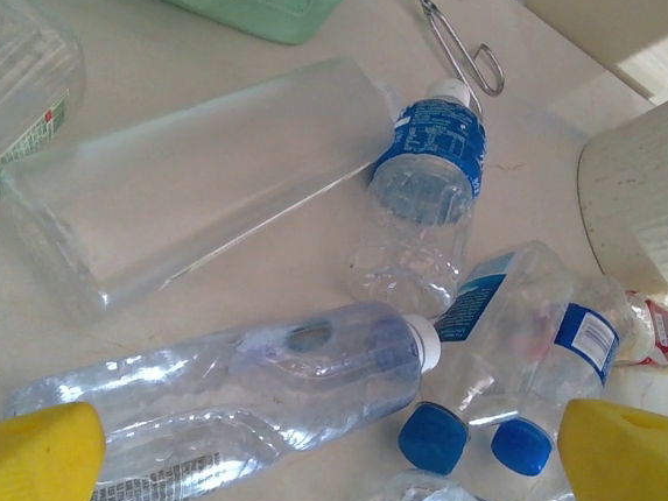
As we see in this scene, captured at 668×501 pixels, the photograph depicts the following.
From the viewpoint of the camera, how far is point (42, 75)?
14.1cm

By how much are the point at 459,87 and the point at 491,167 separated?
0.099m

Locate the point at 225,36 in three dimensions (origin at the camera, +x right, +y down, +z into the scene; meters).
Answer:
(-0.062, -0.122, 0.260)

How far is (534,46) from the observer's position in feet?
1.634

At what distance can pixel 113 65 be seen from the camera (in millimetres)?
216

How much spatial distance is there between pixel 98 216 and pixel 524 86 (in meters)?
0.435

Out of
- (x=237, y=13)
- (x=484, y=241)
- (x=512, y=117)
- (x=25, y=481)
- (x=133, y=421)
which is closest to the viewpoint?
(x=25, y=481)

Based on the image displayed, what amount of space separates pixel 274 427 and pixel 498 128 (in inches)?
13.36

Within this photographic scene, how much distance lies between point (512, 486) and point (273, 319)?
0.649 ft

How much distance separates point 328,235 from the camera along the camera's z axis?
264 millimetres

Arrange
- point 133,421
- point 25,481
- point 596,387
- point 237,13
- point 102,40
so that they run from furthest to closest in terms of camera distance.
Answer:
point 596,387 → point 237,13 → point 102,40 → point 133,421 → point 25,481

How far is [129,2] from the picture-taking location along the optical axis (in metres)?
0.230

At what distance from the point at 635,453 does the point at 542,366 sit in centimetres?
22.0

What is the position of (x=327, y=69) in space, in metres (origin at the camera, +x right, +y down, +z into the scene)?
(-0.004, -0.092, 0.232)

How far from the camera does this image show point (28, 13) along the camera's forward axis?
139 mm

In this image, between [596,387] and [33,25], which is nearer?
[33,25]

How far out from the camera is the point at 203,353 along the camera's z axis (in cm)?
15.7

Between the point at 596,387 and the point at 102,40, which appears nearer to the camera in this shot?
the point at 102,40

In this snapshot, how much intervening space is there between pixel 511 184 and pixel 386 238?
21.3 cm

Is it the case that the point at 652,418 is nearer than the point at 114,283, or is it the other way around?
the point at 652,418

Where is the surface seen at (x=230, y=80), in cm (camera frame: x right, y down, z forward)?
(-5.8, -9.4, 25.3)

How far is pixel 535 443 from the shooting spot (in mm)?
262

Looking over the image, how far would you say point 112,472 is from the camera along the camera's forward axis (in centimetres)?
13.2
